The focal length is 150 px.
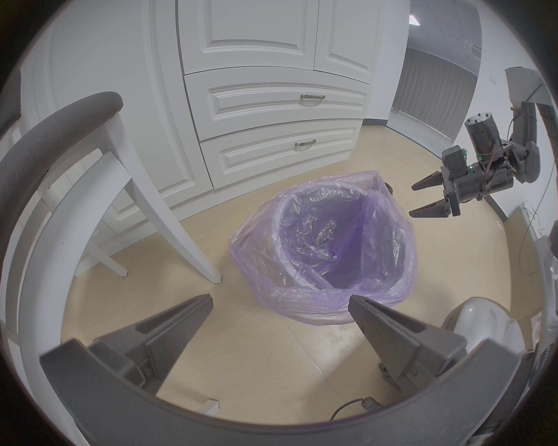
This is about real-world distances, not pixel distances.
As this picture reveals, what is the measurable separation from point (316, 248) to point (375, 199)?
152 mm

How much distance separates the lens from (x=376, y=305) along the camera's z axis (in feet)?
0.227

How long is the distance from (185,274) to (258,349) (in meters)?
0.298

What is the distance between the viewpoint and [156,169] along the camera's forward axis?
1.119 ft

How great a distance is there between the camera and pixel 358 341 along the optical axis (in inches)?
11.41

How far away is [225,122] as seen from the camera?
36.4 centimetres

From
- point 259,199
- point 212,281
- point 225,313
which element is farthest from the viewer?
point 259,199

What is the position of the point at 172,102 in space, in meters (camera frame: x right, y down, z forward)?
(-0.255, -0.293, 0.250)

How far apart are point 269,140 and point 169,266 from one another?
542 millimetres

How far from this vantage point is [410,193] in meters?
0.675

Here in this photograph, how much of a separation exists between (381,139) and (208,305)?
1802 millimetres

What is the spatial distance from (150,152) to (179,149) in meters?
0.079

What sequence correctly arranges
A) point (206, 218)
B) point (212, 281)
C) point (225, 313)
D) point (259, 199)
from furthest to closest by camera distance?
point (259, 199) > point (206, 218) > point (212, 281) > point (225, 313)

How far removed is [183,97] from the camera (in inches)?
10.19

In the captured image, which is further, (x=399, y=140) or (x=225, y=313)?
(x=399, y=140)

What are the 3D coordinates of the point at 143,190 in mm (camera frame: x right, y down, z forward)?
(-158, -39, 137)

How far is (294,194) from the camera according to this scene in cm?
25.8

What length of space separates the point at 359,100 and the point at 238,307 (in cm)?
93.9

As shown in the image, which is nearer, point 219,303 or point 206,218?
point 219,303

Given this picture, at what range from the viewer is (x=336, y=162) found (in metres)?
0.797

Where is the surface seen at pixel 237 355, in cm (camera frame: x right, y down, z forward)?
(-9.7, 31.0, 27.6)

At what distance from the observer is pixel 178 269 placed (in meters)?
0.407

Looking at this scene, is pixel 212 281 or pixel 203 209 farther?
pixel 203 209
